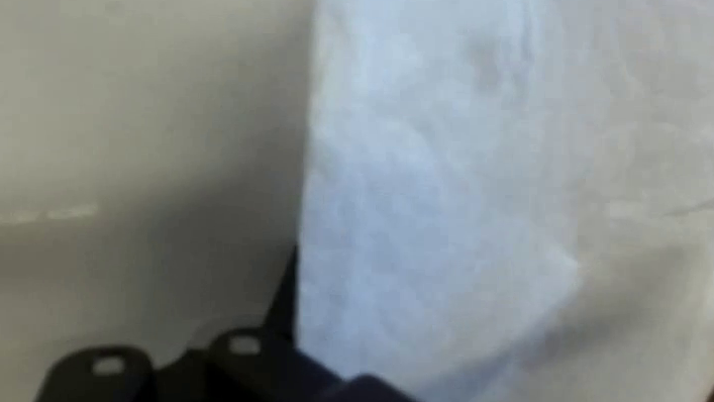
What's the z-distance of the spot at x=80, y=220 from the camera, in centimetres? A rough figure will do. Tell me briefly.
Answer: The spot at x=80, y=220 appears at a camera distance of 14 cm.
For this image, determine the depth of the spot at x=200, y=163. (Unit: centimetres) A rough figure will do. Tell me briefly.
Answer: The z-distance from the camera to the spot at x=200, y=163 is 14 cm.
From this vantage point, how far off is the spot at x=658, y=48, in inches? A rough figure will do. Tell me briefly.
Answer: From the viewpoint of this photo, the spot at x=658, y=48 is 6 in away.
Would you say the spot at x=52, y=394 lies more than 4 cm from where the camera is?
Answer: Yes.
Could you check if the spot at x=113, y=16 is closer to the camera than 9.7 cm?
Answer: No.
